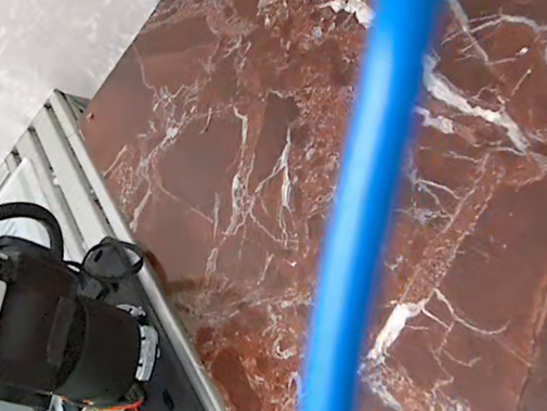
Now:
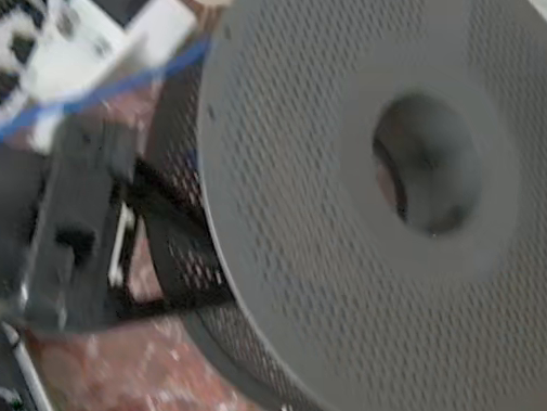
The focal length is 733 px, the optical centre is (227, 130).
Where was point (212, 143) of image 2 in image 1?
moved
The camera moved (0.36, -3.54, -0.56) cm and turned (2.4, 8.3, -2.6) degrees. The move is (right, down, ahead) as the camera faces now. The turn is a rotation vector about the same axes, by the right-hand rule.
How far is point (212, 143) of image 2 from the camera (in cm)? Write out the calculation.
Match in image 1: it moved, so can't triangulate
Estimated depth ≈ 25.0 cm
